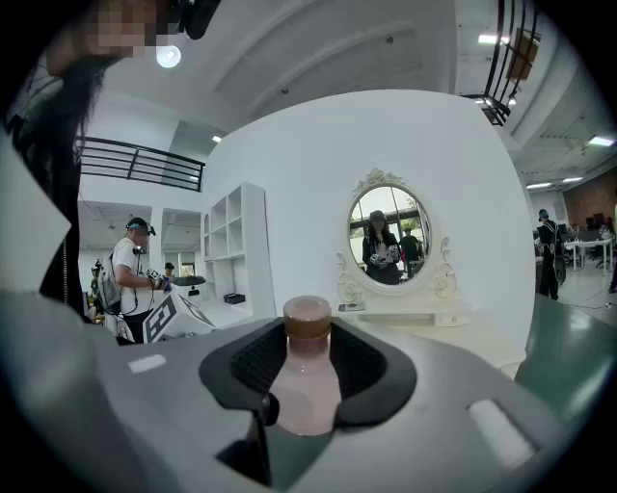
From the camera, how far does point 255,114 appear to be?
292.4 centimetres

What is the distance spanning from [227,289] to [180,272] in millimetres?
4096

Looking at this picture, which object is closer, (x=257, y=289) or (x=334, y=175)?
(x=334, y=175)

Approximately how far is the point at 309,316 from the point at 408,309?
0.724m

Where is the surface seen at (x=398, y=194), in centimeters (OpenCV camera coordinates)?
(49.8, -28.6, 71.2)

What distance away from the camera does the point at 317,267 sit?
100.5 centimetres

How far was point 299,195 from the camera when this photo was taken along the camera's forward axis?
3.639 feet

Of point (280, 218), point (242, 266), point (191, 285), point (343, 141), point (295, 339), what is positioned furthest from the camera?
point (191, 285)

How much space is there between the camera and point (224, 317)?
102.4 cm

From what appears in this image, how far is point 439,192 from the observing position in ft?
1.871

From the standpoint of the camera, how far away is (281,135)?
4.156 ft

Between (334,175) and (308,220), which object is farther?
(308,220)

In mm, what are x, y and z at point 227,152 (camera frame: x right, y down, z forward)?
(-1371, -1558, 2016)

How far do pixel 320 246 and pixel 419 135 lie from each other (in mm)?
949

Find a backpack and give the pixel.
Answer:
(111, 282)

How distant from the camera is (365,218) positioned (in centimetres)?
81.7

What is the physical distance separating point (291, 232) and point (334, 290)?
1.794 feet

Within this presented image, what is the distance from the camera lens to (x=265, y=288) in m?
1.202
